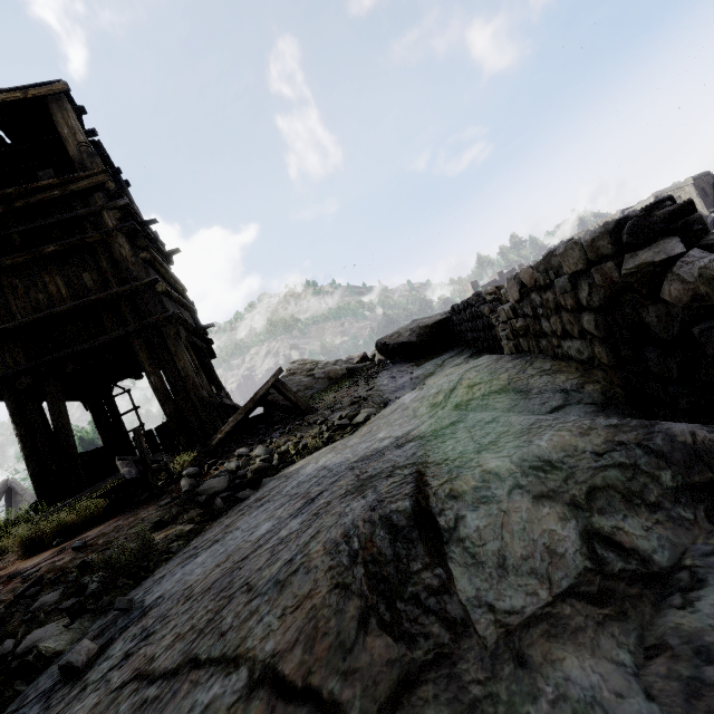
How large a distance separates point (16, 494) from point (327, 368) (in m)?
25.5

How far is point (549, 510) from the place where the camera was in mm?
993

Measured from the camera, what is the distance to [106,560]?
7.55 ft

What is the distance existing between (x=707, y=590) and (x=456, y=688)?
1.64ft

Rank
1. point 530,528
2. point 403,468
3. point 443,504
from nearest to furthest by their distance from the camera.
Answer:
point 530,528 → point 443,504 → point 403,468

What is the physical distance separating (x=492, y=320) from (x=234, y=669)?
4179 mm

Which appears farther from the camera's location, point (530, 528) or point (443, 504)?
point (443, 504)

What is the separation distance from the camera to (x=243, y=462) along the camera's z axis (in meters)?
3.80

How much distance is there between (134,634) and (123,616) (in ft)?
1.28

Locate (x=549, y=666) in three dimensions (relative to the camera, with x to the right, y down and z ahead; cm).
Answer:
(33, 53, 61)

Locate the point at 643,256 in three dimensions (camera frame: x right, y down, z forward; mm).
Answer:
(975, -344, 1216)

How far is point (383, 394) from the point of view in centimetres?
568

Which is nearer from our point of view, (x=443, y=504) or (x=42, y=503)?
(x=443, y=504)

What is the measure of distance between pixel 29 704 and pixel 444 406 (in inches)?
105

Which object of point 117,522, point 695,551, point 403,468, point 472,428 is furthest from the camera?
point 117,522

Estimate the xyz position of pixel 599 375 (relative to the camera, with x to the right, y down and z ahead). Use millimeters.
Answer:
(1386, 105, 2039)

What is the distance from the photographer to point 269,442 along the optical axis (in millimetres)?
4559

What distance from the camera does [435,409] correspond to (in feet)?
9.75

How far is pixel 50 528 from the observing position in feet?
11.8

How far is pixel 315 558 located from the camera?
3.72 ft

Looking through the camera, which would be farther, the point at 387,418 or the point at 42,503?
the point at 42,503

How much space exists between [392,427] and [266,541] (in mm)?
1646

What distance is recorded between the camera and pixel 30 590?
2221mm
